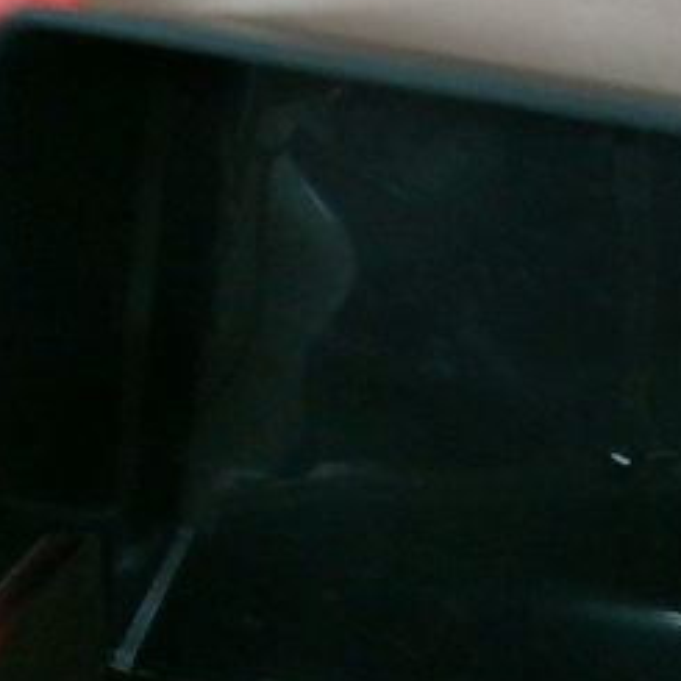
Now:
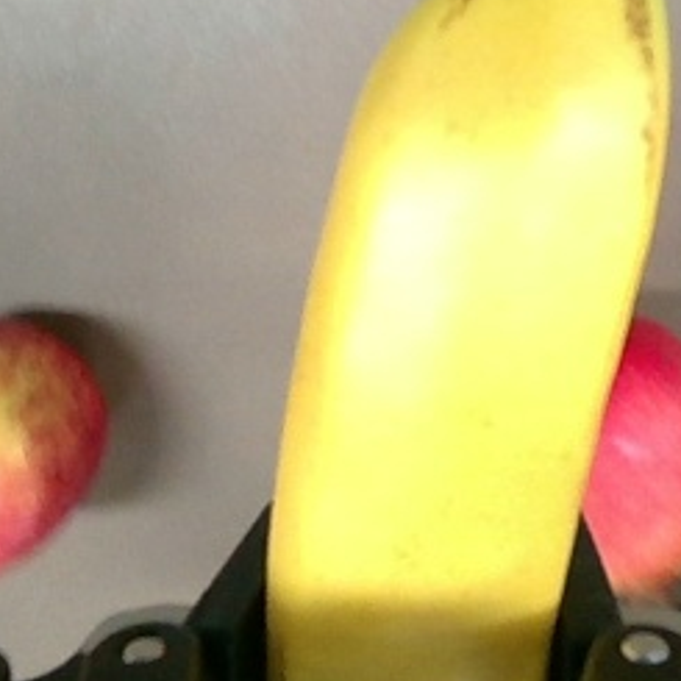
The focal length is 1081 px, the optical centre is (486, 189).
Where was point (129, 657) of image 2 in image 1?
on the gripper
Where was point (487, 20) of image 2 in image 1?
moved
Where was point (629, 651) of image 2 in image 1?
on the gripper
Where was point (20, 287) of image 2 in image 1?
out of view
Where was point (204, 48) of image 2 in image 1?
out of view
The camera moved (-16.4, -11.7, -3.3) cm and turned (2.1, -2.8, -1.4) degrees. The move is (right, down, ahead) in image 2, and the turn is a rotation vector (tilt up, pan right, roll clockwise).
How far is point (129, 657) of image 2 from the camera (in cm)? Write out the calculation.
Match in image 1: it moves with the camera, so can't triangulate
Estimated depth ≈ 11.5 cm
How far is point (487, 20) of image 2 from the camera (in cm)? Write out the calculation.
Match in image 1: it moved, so can't triangulate
Estimated depth ≈ 11.1 cm
